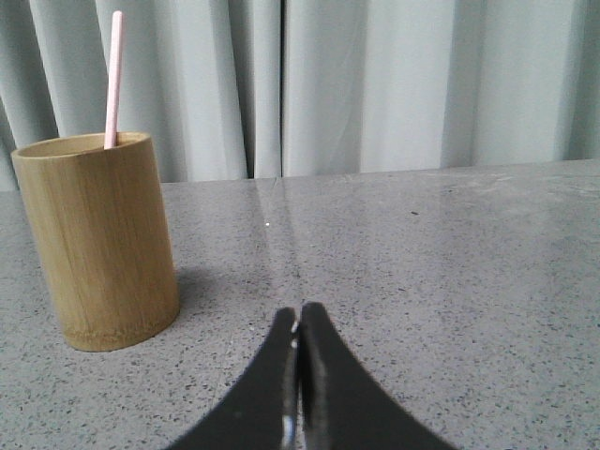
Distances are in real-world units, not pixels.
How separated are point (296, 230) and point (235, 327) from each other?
0.183m

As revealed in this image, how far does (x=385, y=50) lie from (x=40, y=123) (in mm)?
523

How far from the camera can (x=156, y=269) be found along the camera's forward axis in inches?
11.87

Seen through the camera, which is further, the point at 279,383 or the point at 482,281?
the point at 482,281

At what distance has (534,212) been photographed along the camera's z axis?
0.485 m

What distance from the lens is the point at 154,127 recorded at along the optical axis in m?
0.695

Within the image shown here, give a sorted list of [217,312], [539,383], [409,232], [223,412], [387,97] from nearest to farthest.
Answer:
1. [223,412]
2. [539,383]
3. [217,312]
4. [409,232]
5. [387,97]

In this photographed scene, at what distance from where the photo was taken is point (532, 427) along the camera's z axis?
0.219 metres

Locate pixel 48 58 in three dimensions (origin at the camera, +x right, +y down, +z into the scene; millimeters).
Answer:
(-348, -218, 652)

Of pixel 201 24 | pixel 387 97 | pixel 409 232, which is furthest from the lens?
pixel 387 97

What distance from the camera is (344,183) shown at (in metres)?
0.632

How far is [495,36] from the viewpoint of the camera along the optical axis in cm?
65.0

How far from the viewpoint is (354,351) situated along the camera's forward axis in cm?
28.3

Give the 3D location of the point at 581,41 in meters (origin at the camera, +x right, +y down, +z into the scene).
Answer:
(0.382, -0.232, 0.625)

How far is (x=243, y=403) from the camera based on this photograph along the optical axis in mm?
72

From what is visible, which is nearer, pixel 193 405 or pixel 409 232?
pixel 193 405

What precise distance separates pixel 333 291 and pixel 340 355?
0.889 ft

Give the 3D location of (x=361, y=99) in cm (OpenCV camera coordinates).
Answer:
(9.6, -17.1, 69.0)

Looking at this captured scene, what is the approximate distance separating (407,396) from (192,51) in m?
0.554

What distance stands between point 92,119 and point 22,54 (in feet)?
0.412

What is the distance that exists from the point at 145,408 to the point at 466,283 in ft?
0.785

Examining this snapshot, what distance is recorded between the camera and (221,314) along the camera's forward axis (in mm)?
332

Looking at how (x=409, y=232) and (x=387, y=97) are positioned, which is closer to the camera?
(x=409, y=232)
